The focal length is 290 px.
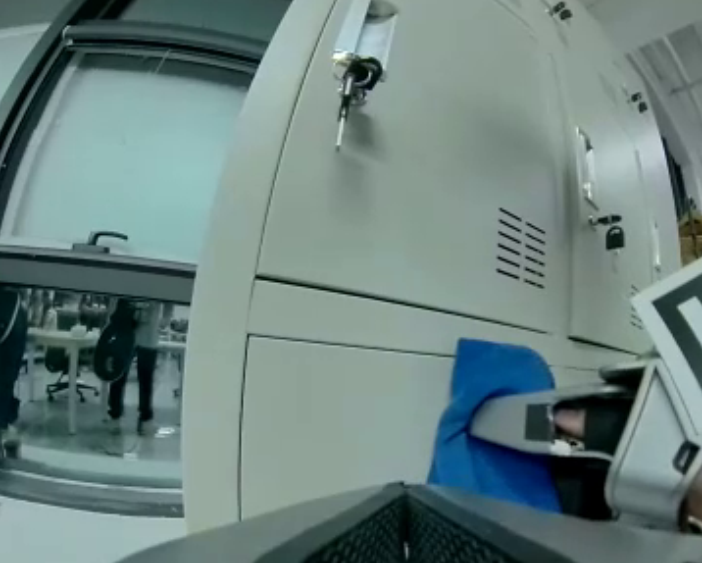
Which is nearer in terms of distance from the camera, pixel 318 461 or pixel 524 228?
pixel 318 461

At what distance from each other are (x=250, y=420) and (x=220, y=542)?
90 millimetres

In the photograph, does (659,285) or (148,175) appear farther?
(148,175)

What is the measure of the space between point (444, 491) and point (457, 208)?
0.193 m

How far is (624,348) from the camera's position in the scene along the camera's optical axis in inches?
11.42

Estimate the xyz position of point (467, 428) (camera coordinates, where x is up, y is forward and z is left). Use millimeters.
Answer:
(-95, 166, -75)

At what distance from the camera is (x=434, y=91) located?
0.230 m

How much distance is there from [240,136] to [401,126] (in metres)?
0.111

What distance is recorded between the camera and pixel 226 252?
0.524ft

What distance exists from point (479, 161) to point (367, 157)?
105 mm

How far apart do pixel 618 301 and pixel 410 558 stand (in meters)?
0.402

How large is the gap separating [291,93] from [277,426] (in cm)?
20.6

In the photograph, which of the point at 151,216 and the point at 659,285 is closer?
the point at 659,285

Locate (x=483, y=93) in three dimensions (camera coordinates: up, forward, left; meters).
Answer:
(0.188, 0.252, -0.119)

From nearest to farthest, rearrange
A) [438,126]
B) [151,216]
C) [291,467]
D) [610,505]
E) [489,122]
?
[610,505], [291,467], [438,126], [489,122], [151,216]

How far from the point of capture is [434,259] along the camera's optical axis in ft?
0.664

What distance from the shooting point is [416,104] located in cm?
22.0

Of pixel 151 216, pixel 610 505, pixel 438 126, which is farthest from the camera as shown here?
pixel 151 216

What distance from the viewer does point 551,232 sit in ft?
0.845

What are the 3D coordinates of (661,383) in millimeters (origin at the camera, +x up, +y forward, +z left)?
(-32, 67, -111)

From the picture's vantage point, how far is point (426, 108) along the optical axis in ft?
0.732

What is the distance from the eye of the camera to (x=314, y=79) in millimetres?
194

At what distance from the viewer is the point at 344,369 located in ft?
0.555
